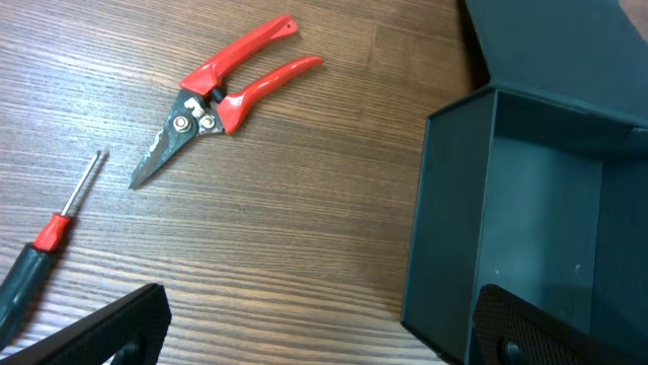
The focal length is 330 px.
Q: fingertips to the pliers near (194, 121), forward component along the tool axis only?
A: 6.4 in
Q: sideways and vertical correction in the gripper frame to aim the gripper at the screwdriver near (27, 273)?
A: Left by 7.5 in, then down by 2.8 in
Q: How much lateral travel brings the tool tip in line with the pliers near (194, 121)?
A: Left by 3.7 in
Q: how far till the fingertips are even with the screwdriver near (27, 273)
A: 3.6 in
